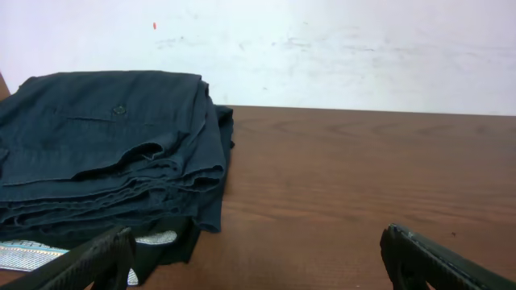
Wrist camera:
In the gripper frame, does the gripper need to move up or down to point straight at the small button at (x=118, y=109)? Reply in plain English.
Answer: In the gripper's frame, the vertical direction toward the small button at (x=118, y=109) is down.
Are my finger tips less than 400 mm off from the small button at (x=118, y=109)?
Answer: Yep.
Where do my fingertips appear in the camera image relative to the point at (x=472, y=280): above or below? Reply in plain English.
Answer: The fingertips appear above the point at (x=472, y=280) in the camera image.
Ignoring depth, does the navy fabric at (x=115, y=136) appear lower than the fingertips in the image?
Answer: Nope.
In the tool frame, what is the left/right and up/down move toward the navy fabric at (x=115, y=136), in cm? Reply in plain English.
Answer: To line the gripper up with the navy fabric at (x=115, y=136) in its own frame, it should move 16.7 cm left and 5.2 cm down.
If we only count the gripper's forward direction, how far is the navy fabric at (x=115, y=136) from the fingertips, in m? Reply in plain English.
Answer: The forward offset of the navy fabric at (x=115, y=136) from the gripper's fingertips along the gripper's pointing direction is 0.204 m.
